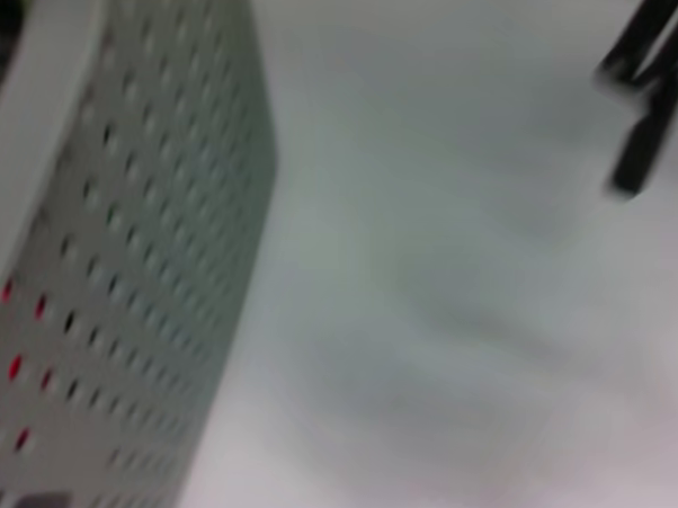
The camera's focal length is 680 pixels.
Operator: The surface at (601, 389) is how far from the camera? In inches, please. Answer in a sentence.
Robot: The z-distance from the camera to the surface at (601, 389) is 9.1 in.
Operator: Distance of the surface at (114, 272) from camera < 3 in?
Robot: No.
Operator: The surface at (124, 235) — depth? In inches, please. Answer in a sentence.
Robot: Relative to the camera, the surface at (124, 235) sits at a depth of 5.3 in.
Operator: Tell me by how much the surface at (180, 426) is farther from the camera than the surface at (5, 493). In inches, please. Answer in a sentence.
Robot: The distance from the camera to the surface at (180, 426) exceeds that to the surface at (5, 493) by 3.4 in.
